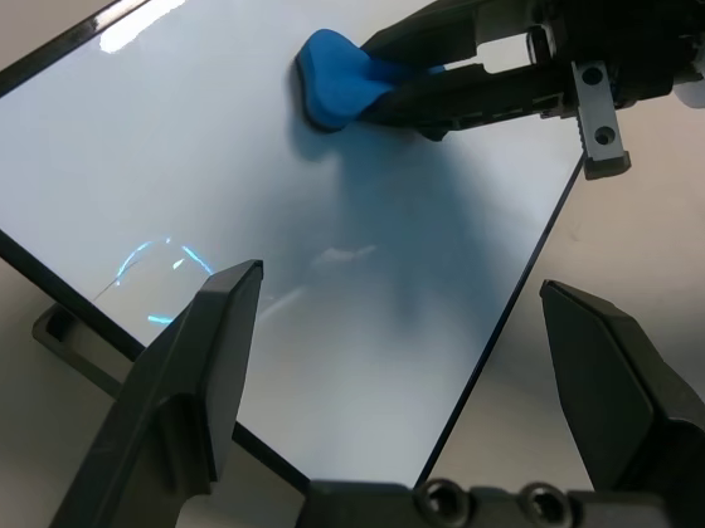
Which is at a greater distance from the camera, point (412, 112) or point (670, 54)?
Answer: point (412, 112)
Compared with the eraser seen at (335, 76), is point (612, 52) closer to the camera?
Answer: Yes.
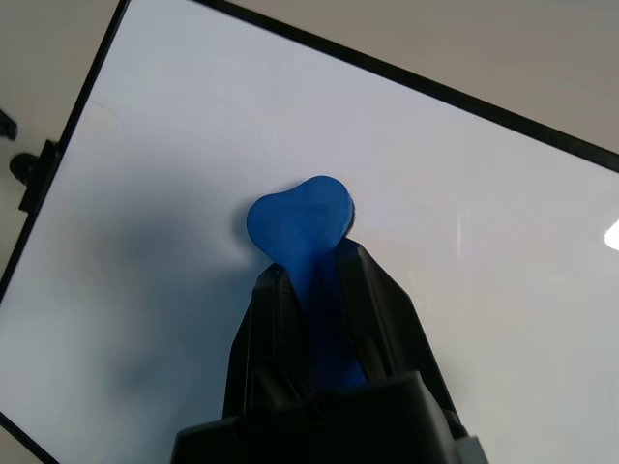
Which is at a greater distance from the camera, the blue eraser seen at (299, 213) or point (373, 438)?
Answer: blue eraser seen at (299, 213)
